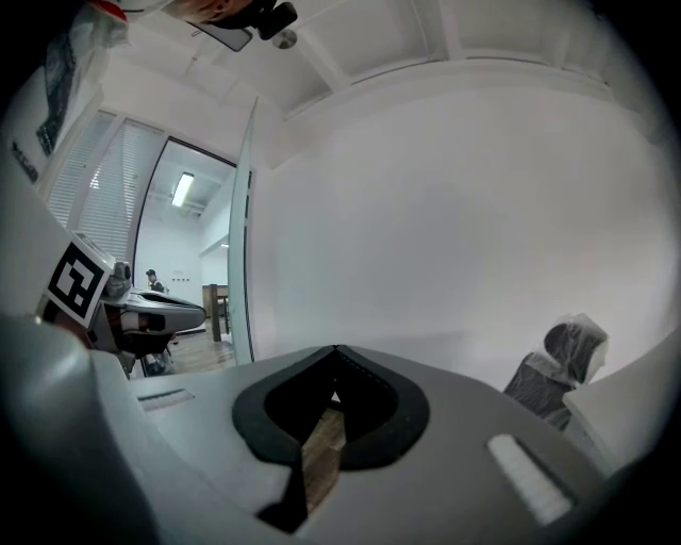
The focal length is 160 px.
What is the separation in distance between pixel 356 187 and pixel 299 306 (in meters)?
0.992

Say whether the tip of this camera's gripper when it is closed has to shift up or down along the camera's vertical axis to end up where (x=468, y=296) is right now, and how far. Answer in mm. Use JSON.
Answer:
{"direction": "down", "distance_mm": 109}

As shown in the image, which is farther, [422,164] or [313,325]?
[313,325]

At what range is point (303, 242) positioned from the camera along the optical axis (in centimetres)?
124.8

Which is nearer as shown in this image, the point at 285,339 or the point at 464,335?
the point at 464,335

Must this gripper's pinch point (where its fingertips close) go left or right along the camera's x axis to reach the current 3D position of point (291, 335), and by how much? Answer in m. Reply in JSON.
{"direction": "left", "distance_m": 0.417}

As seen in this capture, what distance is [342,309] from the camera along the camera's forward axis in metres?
1.063

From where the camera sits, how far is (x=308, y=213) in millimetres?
1243

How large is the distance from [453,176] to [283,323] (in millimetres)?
1659

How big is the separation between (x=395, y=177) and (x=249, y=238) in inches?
48.94

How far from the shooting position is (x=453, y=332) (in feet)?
2.396

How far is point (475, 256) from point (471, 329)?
39.4 cm

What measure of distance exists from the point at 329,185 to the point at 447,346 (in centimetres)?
133.3

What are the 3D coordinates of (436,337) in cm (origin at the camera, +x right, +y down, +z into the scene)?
(53.9, 40.4, 77.3)

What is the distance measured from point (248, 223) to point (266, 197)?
374 millimetres

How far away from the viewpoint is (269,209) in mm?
1498

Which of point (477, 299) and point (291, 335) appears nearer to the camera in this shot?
point (477, 299)

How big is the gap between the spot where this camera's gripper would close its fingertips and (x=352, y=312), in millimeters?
957

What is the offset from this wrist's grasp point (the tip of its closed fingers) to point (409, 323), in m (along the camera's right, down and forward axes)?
(0.403, 0.277, 0.746)

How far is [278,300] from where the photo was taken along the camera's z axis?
1369 millimetres

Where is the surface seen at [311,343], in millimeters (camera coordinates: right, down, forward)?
(-228, 609, 1176)

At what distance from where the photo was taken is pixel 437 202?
0.798 meters

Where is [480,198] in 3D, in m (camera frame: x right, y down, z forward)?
(0.774, -0.372, 0.680)

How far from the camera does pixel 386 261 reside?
36.80 inches

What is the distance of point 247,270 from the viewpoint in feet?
4.037
